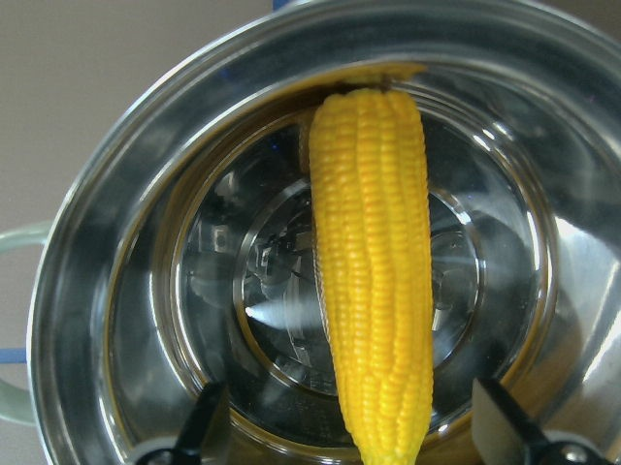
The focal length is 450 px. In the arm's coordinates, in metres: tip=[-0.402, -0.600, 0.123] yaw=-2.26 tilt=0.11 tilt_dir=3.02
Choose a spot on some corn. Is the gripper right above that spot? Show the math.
Corn: at (367, 160)
Where the gripper would land: (337, 353)
Gap right in the image: about 0.010 m
Gap up in the image: about 0.082 m
Image right, in the arm's axes = (cos(yaw), sin(yaw)) = (cos(-2.26), sin(-2.26)) = (-0.636, -0.772)
Image up, in the arm's axes = (-sin(yaw), cos(yaw)) = (0.772, -0.636)
Move = gap right * image right + gap up * image up = 0.010 * (-0.636, -0.772) + 0.082 * (0.772, -0.636) = (0.057, -0.060) m
New position = tip + move = (-0.402, -0.600) + (0.057, -0.060) = (-0.345, -0.660) m
Distance to move = sqrt(0.057^2 + (-0.060)^2) = 0.083 m
Lined up (within 0.02 m)? 0.083 >= 0.02, so no
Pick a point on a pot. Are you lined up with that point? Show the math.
Pot: at (176, 290)
Where the gripper would land: (337, 353)
Gap right in the image: about -0.071 m
Gap up in the image: about 0.023 m
Image right, in the arm's axes = (cos(yaw), sin(yaw)) = (cos(-2.26), sin(-2.26)) = (-0.636, -0.772)
Image up, in the arm's axes = (-sin(yaw), cos(yaw)) = (0.772, -0.636)
Move = gap right * image right + gap up * image up = -0.071 * (-0.636, -0.772) + 0.023 * (0.772, -0.636) = (0.063, 0.040) m
New position = tip + move = (-0.402, -0.600) + (0.063, 0.040) = (-0.339, -0.560) m
Distance to move = sqrt(0.063^2 + 0.040^2) = 0.075 m
Lined up (within 0.02 m)? 0.075 >= 0.02, so no
